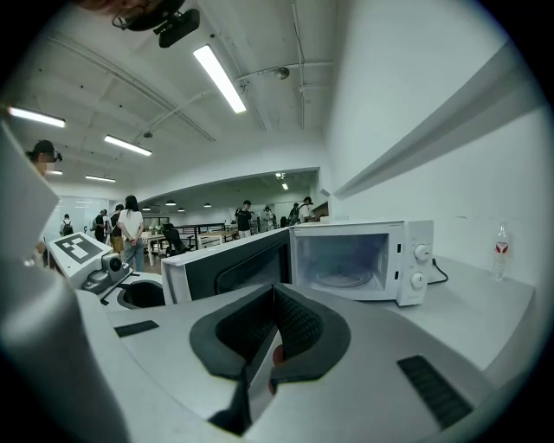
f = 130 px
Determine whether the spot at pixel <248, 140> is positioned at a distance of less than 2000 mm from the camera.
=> No.
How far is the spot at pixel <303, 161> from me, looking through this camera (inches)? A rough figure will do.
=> 106
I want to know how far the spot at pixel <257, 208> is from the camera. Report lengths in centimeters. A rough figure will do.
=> 486
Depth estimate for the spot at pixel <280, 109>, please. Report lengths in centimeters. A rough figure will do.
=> 219
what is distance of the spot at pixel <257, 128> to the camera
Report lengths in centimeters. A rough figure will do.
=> 283
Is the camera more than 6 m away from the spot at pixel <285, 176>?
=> No.
